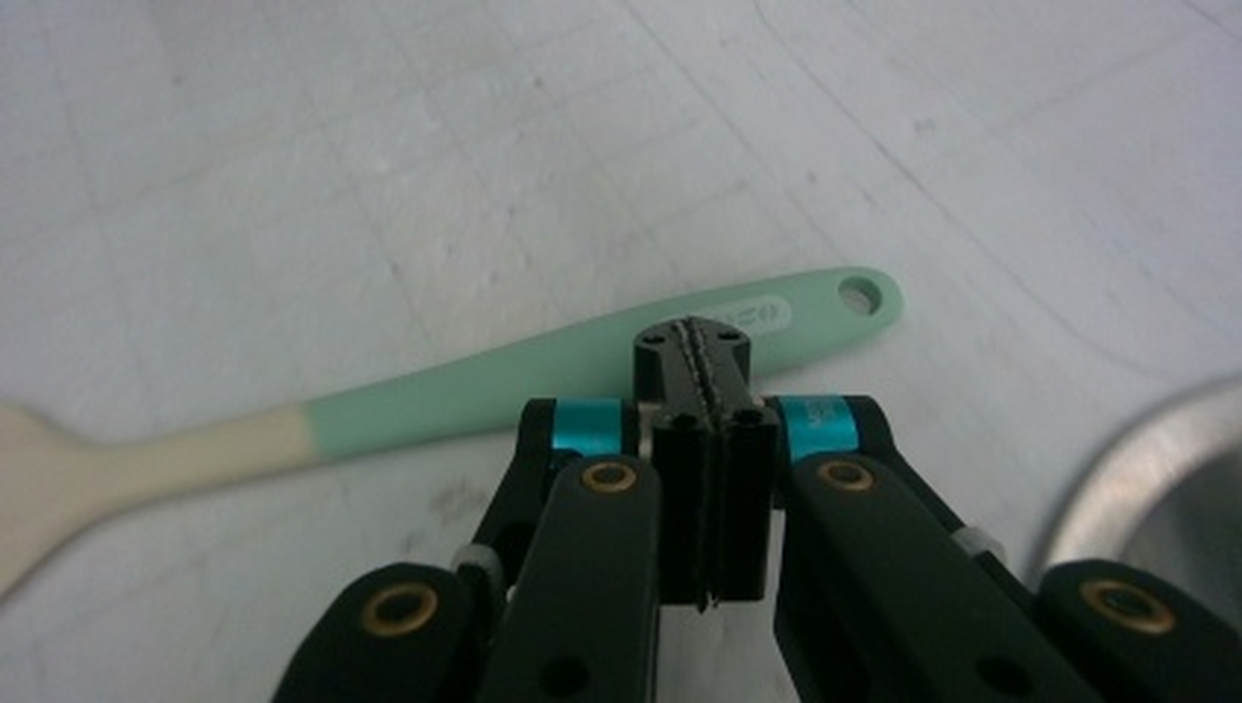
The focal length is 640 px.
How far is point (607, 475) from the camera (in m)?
0.068
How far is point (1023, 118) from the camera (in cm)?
14.4
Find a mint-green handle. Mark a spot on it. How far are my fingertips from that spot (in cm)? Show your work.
Where the fingertips would meet: at (670, 388), depth ≈ 11.2 cm
Mint-green handle: at (801, 317), depth ≈ 11.4 cm
Ahead = object depth - fingertip depth = 11.4 - 11.2 = 0.2 cm
Right of the fingertips ≈ 2.4 cm
Down from the fingertips ≈ -1.2 cm
Straight-line distance = sqrt(ahead^2 + right^2 + down^2) = sqrt(0.2^2 + 2.4^2 + (-1.2)^2) = 2.7 cm
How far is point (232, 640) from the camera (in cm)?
9.5
